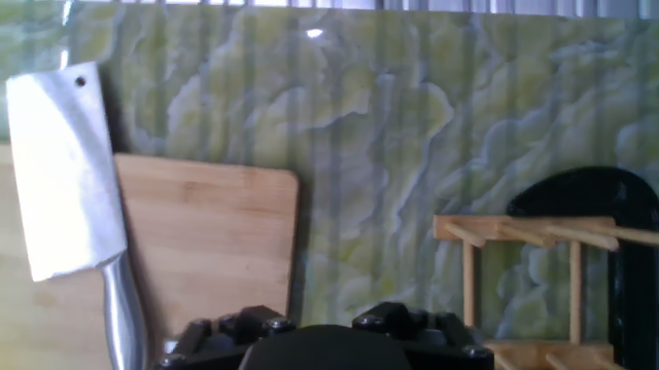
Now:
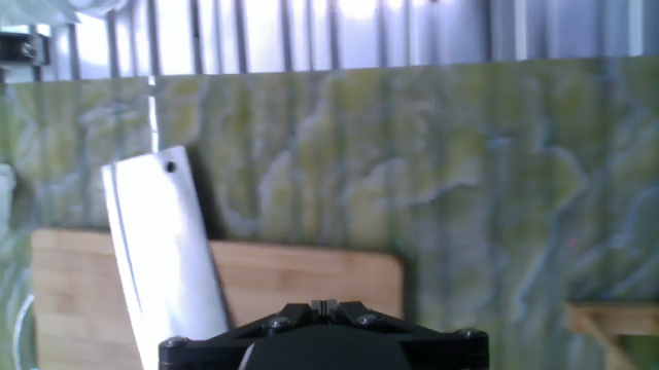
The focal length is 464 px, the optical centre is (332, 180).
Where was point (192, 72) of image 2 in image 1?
[108, 0]
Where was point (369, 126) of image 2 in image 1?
[275, 58]
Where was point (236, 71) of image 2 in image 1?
[152, 0]
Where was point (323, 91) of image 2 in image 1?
[236, 24]
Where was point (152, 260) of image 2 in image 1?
[53, 170]
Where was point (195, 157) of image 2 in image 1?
[105, 77]
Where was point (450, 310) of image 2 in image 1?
[339, 224]
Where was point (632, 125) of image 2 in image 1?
[489, 70]
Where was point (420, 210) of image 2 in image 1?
[317, 134]
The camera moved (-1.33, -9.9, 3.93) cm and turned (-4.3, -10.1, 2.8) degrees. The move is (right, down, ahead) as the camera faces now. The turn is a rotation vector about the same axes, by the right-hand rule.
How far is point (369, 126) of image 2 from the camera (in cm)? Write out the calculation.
Match in image 1: (275, 58)
Lens distortion: small
Without the rotation = (275, 58) rotated by (4.3, 10.1, -2.8) degrees = (350, 22)
Shift in y = 22 - 126 = -104 px
Pixels from centre = 22 - 180 = -158 px
Depth = (focal length * move down - pixels from centre * move ahead) / shift = (464 * (-9.9) - (-158) * 3.93) / (-104) = (-4593.6 - (-620.94)) / (-104) = -3972.66 / (-104) = 38.2 cm
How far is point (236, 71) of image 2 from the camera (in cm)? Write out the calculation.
Match in image 1: (152, 0)
Lens distortion: small
Without the rotation = (152, 0) rotated by (4.3, 10.1, -2.8) degrees = (228, -24)
Shift in y = -24 - 71 = -95 px
Pixels from centre = -24 - 180 = -204 px
Depth = (focal length * move down - pixels from centre * move ahead) / shift = (464 * (-9.9) - (-204) * 3.93) / (-95) = (-4593.6 - (-801.72)) / (-95) = -3791.88 / (-95) = 39.9 cm
